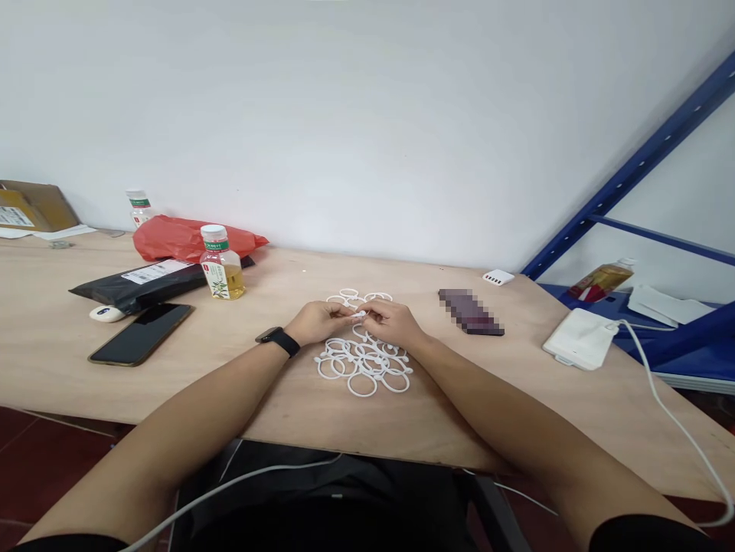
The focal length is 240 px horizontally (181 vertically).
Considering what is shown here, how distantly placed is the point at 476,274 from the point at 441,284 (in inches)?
5.90

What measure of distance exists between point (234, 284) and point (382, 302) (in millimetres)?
306

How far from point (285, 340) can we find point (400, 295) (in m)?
0.360

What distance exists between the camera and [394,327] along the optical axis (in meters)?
0.389

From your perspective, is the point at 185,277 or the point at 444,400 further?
the point at 185,277

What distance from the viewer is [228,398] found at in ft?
0.793

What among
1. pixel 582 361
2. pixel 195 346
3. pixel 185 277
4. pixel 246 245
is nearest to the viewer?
pixel 195 346

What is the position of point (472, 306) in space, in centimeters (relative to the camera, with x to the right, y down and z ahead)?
(22.8, 9.1, 57.9)

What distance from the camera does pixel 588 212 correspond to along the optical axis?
726mm

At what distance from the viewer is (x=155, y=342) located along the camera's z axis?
0.334m

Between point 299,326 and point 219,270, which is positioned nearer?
point 299,326

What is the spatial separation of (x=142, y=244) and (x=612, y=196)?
45.89 inches

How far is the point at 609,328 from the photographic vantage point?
512 mm

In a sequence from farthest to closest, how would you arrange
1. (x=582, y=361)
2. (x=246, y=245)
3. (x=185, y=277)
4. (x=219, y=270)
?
(x=246, y=245) > (x=582, y=361) > (x=185, y=277) > (x=219, y=270)

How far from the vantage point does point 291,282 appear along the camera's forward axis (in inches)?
22.54

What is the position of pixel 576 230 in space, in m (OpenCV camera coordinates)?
(0.568, -0.170, 0.768)

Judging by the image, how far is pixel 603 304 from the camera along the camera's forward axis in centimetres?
88.1

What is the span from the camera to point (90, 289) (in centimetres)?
36.6

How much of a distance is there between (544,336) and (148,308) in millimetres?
802

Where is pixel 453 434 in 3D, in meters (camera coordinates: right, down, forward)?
(0.107, 0.268, 0.331)

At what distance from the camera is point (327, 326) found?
370 millimetres

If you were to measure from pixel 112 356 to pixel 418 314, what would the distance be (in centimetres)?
57.3
